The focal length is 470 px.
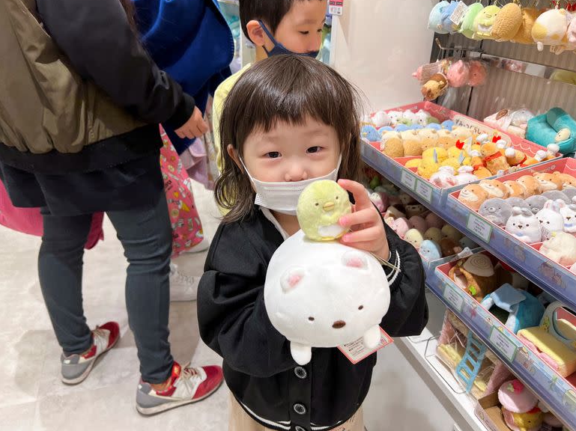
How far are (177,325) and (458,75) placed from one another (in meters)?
1.45

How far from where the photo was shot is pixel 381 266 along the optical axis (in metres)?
0.67

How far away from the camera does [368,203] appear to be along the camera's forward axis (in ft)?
2.15

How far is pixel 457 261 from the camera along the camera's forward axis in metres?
1.23

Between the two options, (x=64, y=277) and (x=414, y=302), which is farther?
(x=64, y=277)

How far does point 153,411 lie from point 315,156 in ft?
4.13

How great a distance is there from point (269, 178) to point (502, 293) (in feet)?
2.36

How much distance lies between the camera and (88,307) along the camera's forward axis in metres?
2.07

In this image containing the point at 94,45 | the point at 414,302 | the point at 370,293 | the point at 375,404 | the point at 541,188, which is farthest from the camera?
the point at 375,404

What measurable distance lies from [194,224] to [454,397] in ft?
4.34

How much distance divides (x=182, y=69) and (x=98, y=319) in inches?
48.7

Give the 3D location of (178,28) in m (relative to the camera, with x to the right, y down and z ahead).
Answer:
(-0.28, -0.48, 1.20)

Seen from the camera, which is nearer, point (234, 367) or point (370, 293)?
point (370, 293)

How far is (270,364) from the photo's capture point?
71 cm

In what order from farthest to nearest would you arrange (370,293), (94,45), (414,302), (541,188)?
(541,188) > (94,45) > (414,302) > (370,293)

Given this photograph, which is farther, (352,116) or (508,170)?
(508,170)

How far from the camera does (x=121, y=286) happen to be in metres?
2.23

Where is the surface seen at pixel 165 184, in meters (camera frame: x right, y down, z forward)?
(-0.50, -0.13, 1.93)

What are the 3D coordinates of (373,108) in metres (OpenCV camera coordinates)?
(0.31, -0.39, 1.70)

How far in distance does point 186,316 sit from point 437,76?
4.57 feet

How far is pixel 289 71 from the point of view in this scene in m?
0.72

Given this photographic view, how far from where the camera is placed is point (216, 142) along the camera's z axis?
1253mm

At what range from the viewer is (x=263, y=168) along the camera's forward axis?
0.70m
